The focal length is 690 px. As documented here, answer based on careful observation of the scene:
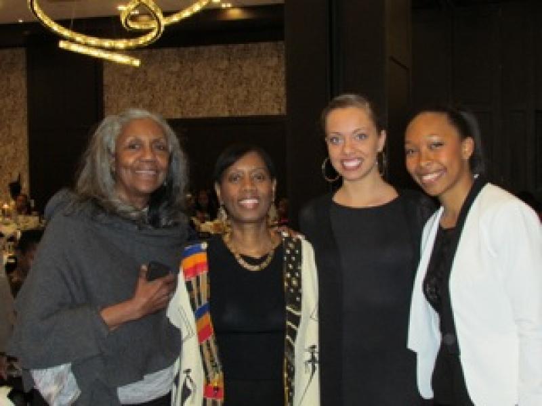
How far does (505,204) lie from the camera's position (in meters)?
2.10

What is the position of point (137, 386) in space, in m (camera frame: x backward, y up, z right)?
(-2.23, -0.59, -0.43)

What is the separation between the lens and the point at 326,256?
7.95 ft

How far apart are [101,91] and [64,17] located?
184 cm

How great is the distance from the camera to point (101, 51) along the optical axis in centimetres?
987

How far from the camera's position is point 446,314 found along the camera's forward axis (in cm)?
222

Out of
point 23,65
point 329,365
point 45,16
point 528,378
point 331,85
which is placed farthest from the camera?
point 23,65

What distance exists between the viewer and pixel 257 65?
13.2 meters

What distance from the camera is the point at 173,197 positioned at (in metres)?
2.51

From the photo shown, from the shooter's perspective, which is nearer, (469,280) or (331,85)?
(469,280)

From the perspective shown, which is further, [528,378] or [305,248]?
[305,248]

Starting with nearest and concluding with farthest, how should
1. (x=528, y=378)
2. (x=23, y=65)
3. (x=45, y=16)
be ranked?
(x=528, y=378) → (x=45, y=16) → (x=23, y=65)

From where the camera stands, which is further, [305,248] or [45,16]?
[45,16]

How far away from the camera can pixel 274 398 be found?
2.31 m

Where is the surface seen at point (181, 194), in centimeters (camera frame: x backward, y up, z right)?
(-255, 3, -33)

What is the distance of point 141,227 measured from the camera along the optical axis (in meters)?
2.29

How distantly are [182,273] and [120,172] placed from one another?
40 cm

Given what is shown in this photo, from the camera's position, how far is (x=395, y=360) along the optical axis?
93.7 inches

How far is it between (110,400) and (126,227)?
545mm

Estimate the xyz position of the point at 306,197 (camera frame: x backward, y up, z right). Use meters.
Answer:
(-4.88, 0.04, 0.25)

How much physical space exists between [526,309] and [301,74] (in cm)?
314

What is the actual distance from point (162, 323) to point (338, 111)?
0.96 meters

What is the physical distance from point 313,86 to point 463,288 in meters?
2.90
